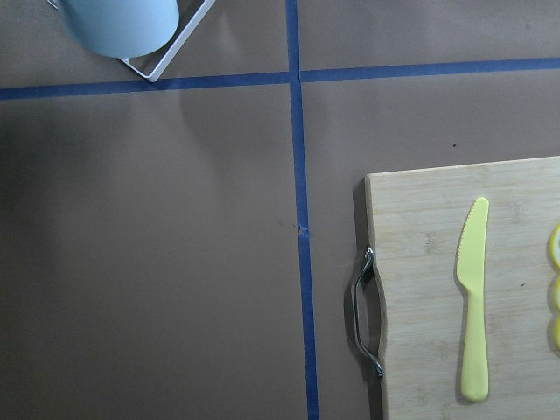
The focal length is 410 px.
From where the picture was taken, the spot at (477, 402) is about 35cm away.
Measured from the camera, the spot at (62, 54) is 36cm away.
The spot at (273, 56) appears at a camera distance of 36cm.
The distance from the camera to the spot at (437, 346) comes out to 35cm.
The spot at (205, 87) lies at roughly 36cm from the camera.
Along the camera's viewing axis, the spot at (36, 38) is 36cm out.
The spot at (5, 346) sits 36cm from the camera.
distance from the spot at (273, 56) to the spot at (437, 346) is roughly 29cm
